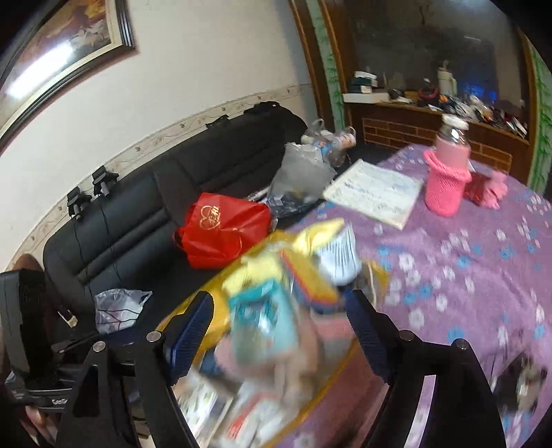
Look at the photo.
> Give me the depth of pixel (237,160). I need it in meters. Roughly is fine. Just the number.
1.13
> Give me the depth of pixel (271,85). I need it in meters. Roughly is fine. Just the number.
1.34
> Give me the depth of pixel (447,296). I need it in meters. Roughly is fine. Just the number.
0.22
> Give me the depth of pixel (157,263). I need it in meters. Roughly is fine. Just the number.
0.91
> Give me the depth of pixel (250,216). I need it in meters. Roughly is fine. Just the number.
0.89
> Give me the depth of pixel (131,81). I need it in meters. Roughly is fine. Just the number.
0.75
